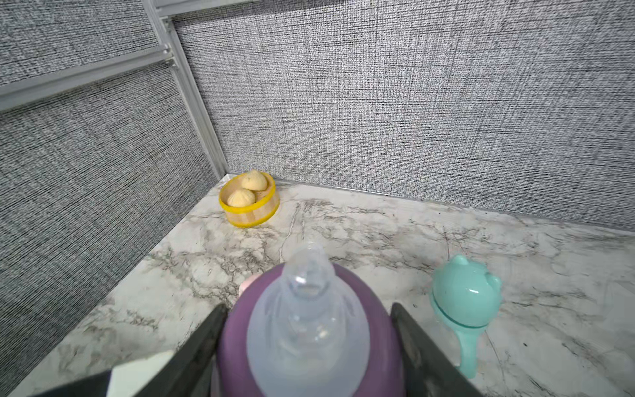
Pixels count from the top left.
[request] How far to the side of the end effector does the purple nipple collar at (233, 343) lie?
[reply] 0.027 meters left
